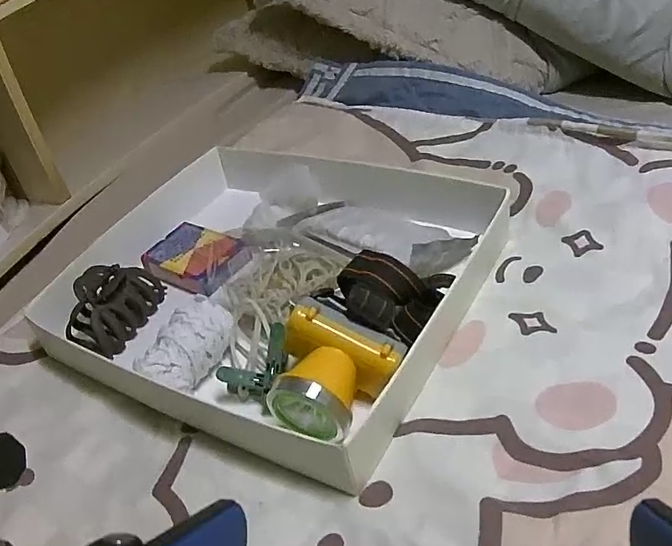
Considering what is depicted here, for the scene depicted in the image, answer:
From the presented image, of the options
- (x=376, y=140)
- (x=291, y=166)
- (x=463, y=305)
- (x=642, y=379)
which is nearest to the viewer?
(x=642, y=379)

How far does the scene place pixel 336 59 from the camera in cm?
79.6

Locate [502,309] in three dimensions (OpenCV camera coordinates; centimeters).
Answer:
(12.1, 2.6, 42.3)

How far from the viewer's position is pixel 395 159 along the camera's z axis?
620mm

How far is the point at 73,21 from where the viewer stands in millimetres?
899

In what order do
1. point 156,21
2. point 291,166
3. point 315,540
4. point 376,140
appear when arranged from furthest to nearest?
point 156,21
point 376,140
point 291,166
point 315,540

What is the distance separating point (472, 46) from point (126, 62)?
64.2cm

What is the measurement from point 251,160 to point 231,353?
0.843 feet

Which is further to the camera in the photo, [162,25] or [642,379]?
[162,25]

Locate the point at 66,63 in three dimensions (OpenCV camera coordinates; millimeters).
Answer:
(-472, -368, 914)

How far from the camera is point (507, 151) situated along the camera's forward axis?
0.574 m

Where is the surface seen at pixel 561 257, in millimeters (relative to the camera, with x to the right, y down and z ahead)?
(178, -15, 454)

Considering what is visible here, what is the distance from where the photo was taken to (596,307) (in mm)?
399

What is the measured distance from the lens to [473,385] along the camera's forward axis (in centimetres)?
37.0

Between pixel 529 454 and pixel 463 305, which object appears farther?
pixel 463 305

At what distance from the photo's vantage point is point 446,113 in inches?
26.23

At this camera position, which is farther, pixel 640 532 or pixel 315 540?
pixel 315 540

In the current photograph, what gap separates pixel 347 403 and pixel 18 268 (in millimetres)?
546

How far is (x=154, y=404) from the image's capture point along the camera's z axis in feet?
1.296

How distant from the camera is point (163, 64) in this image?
1.075 metres

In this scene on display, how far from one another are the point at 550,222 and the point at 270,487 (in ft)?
1.040

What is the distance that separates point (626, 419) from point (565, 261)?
16.7cm

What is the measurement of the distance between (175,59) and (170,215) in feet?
2.097
